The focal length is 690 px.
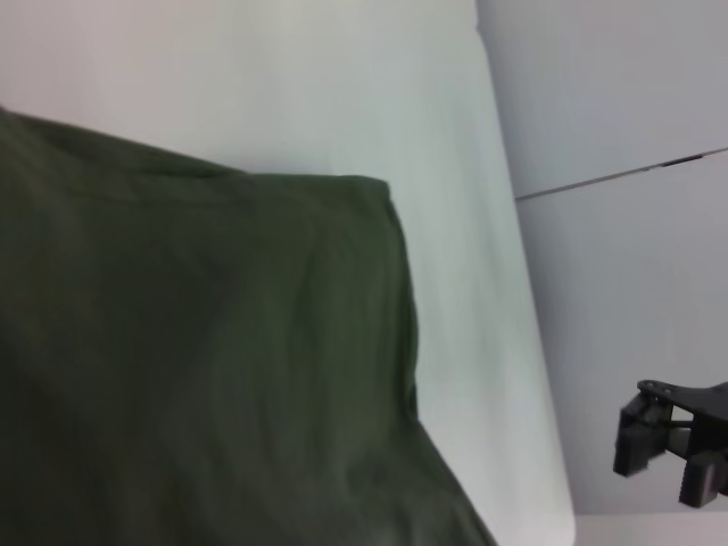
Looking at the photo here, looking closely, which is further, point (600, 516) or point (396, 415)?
point (600, 516)

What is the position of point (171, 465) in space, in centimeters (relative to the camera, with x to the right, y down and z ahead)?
(-6.2, 6.3, 23.2)

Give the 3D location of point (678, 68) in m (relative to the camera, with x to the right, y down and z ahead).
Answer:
(0.346, -0.225, 0.752)

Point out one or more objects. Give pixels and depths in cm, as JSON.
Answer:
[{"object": "shirt", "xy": [195, 377], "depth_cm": 24.8}]

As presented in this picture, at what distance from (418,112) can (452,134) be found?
0.083 meters

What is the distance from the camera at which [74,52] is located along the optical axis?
0.818ft

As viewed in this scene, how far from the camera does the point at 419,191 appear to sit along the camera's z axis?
537 mm

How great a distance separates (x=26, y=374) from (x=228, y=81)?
181 millimetres

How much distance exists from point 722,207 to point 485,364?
34.5 centimetres

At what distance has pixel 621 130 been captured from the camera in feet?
2.566

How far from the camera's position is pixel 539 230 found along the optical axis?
830 millimetres

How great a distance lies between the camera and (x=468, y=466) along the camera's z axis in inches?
20.41

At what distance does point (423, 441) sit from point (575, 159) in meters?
0.513

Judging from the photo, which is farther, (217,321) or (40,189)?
(217,321)

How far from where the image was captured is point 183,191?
0.897ft

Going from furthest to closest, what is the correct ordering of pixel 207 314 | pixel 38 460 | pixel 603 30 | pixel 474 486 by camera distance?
pixel 603 30 > pixel 474 486 > pixel 207 314 > pixel 38 460

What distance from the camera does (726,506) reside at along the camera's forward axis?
2.574ft

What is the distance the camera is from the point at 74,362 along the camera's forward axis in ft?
0.702
